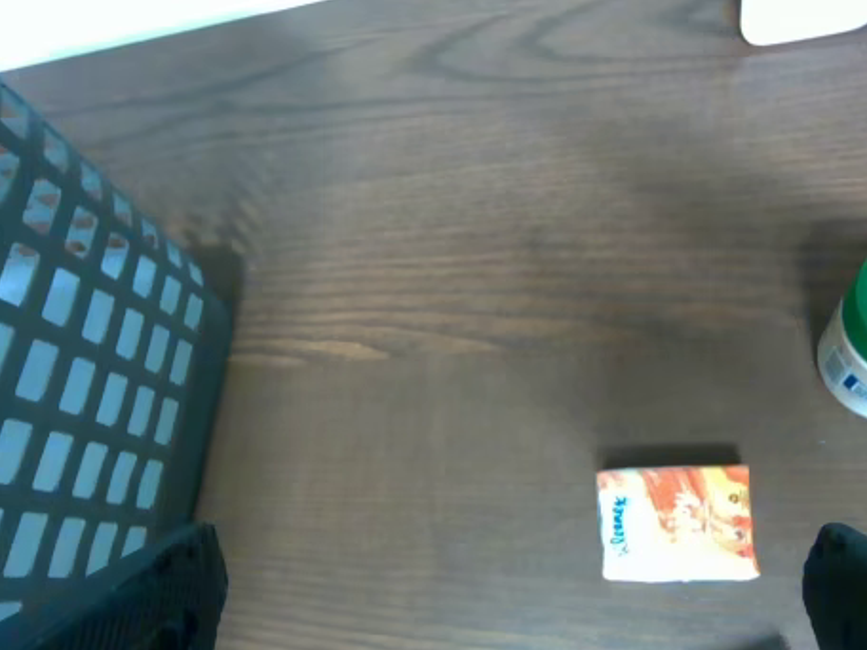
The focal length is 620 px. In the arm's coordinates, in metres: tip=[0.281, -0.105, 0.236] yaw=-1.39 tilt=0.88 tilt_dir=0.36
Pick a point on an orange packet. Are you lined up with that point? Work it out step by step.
Orange packet: at (677, 529)
Where the gripper would land if it went straight down: (605, 592)
Offset right in the image ≈ 0.038 m
Offset up in the image ≈ 0.028 m
Image right, in the arm's axes = (cos(yaw), sin(yaw)) = (cos(-1.39), sin(-1.39)) = (0.180, -0.984)
Image up, in the arm's axes = (-sin(yaw), cos(yaw)) = (0.984, 0.180)
Move = offset right × image right + offset up × image up = 0.038 × (0.180, -0.984) + 0.028 × (0.984, 0.180) = (0.034, -0.032) m
Goal = tip + move = (0.281, -0.105) + (0.034, -0.032) = (0.315, -0.137) m
Distance to move = √(0.034² + (-0.032)²) = 0.047 m
Lined up (within 0.02 m)? 0.047 ≥ 0.02, so no
